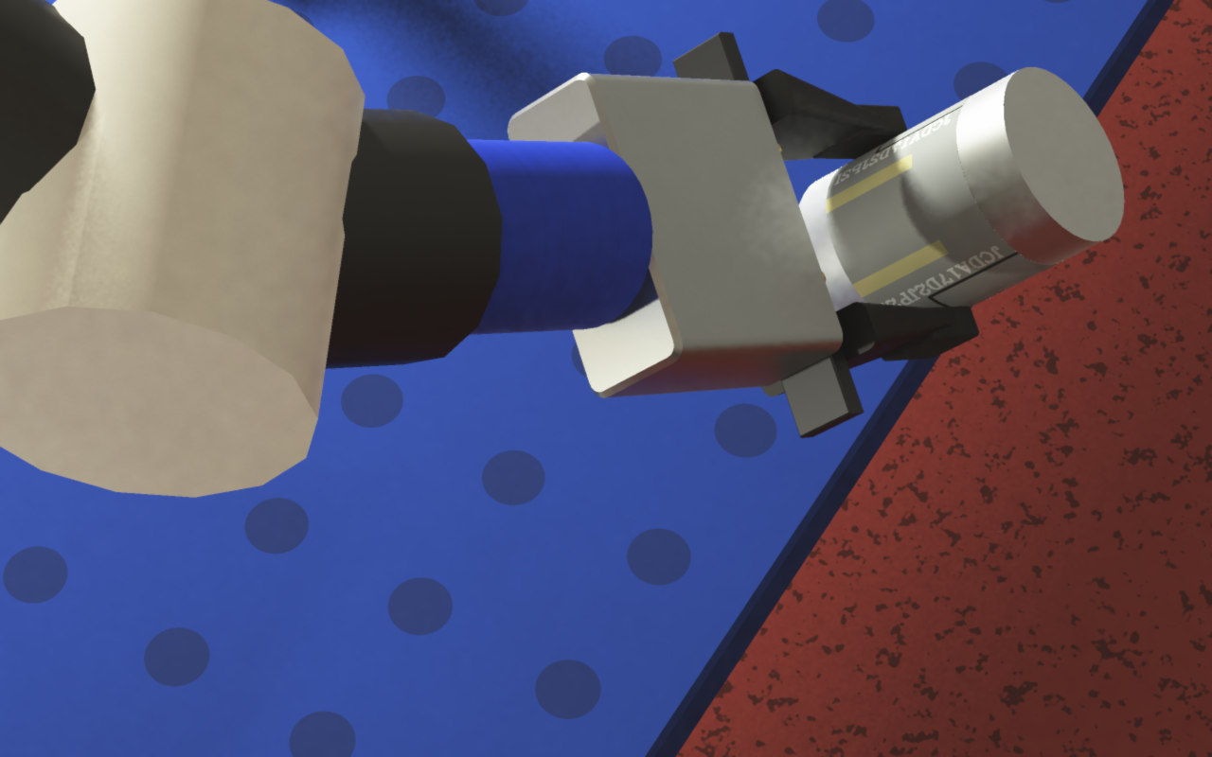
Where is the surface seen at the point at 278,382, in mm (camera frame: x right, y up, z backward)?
(-62, -1, -600)

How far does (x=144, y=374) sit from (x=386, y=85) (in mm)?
483

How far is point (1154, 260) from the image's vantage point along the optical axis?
2054 mm

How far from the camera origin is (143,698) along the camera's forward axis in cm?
95.5

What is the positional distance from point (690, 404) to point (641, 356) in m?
0.290

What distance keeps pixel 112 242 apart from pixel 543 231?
124 mm

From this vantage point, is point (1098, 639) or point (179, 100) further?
point (1098, 639)

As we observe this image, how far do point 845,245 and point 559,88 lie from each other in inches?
4.39

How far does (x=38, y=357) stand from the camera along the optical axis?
599mm

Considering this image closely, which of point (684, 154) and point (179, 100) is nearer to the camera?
point (179, 100)

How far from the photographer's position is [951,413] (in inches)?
78.46

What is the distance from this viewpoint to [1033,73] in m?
0.801

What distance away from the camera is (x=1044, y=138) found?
2.602ft

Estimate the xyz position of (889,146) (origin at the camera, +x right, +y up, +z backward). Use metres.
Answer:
(0.073, 0.060, -0.815)

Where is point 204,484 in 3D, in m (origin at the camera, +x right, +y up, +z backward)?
(-0.080, -0.021, -0.636)

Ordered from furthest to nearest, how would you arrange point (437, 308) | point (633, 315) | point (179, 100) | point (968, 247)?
point (968, 247) → point (633, 315) → point (437, 308) → point (179, 100)

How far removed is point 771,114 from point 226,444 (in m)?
0.212

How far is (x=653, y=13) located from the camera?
1091mm

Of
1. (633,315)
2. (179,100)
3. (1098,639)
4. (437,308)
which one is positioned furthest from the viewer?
(1098,639)

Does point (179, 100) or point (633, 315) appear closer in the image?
point (179, 100)

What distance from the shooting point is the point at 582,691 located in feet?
3.141

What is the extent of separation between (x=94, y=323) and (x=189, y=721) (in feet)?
1.255

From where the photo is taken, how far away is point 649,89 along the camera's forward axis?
2.434ft
